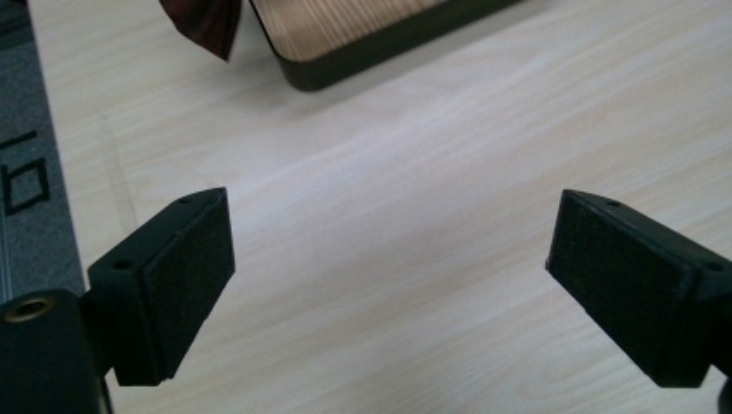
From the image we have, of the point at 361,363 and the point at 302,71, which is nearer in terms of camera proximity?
the point at 361,363

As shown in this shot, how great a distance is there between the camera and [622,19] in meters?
0.235

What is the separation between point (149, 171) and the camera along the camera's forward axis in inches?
8.82

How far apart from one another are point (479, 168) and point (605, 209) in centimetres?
13.1

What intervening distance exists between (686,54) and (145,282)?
30.2cm

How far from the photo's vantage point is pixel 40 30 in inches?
10.28

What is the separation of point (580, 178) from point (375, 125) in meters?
0.120

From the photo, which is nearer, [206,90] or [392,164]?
[392,164]

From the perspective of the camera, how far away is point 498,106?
0.223 meters

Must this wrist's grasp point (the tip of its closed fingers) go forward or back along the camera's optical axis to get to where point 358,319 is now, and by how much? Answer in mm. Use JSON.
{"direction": "forward", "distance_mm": 80}

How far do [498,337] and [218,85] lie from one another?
8.71 inches

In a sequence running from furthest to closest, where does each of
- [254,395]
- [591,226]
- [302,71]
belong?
[302,71]
[254,395]
[591,226]

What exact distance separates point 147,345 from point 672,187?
251 millimetres

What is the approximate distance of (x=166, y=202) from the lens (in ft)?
0.712

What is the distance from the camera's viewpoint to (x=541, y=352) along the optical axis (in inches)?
7.26

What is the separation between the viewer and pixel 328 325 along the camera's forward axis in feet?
0.634

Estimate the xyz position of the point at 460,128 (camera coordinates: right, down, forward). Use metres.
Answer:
(0.055, -0.046, 0.221)

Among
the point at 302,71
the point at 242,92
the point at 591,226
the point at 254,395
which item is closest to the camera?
the point at 591,226

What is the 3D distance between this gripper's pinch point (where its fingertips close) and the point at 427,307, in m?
0.094

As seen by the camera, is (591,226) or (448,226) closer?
(591,226)

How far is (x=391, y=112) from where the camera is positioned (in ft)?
0.741

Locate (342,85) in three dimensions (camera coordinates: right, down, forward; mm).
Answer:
(-15, -76, 233)

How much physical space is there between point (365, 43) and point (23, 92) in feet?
4.086

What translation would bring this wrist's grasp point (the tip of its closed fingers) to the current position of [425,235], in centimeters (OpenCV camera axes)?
(2.3, 0.8, 9.0)

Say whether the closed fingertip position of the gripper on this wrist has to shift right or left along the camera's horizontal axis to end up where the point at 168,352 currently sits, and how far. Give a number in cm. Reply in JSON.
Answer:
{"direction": "left", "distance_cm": 4.7}

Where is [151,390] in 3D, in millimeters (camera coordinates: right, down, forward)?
(-109, 93, 188)

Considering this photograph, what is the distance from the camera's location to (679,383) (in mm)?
69
